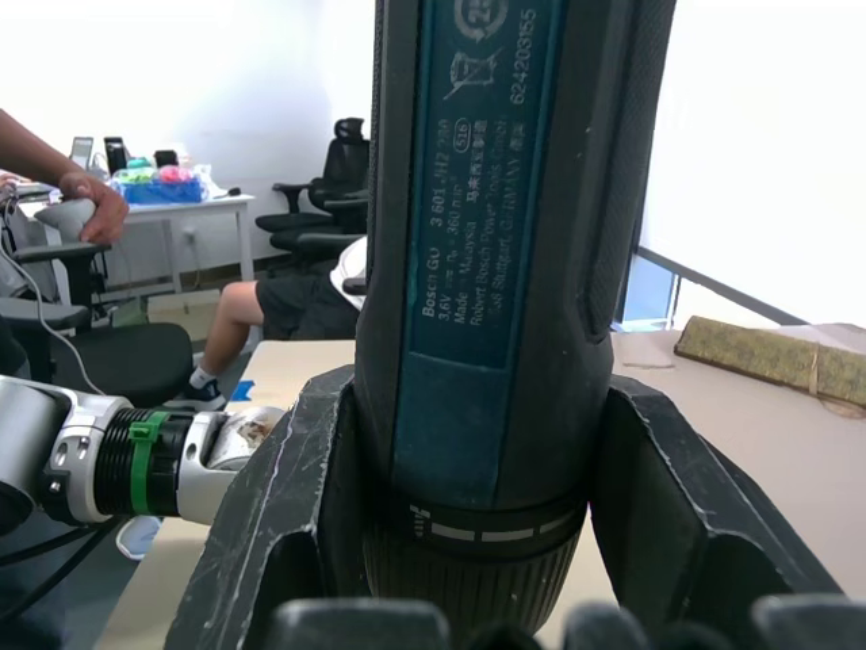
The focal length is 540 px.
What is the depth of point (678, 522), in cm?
6.0
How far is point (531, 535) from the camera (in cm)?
7.5
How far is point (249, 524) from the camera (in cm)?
5.8
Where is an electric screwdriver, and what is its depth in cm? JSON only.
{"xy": [516, 104], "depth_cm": 5.7}
